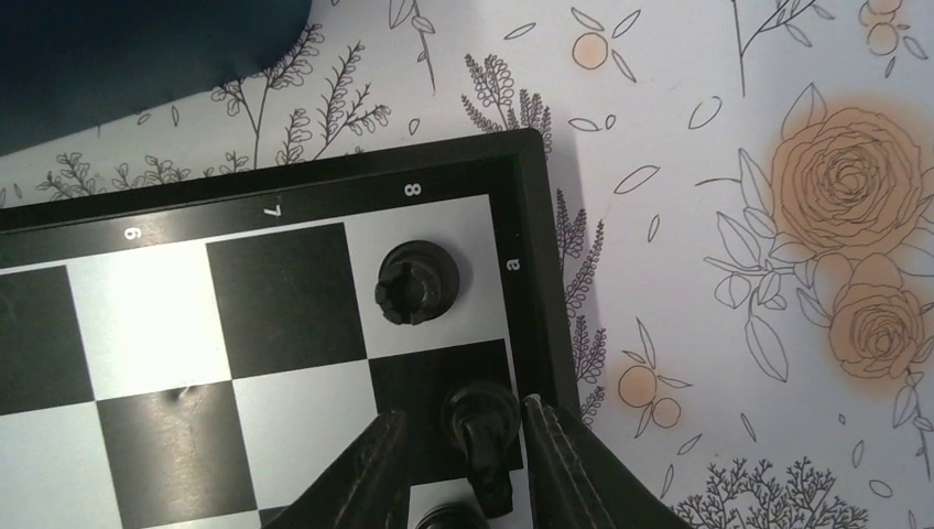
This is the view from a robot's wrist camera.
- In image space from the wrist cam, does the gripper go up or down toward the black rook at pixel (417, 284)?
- up
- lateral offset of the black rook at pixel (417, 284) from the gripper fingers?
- 13 millimeters to the left
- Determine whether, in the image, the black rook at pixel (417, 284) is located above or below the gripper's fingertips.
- above
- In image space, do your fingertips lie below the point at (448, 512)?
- no
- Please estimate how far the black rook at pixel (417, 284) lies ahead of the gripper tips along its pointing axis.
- ~15 millimeters
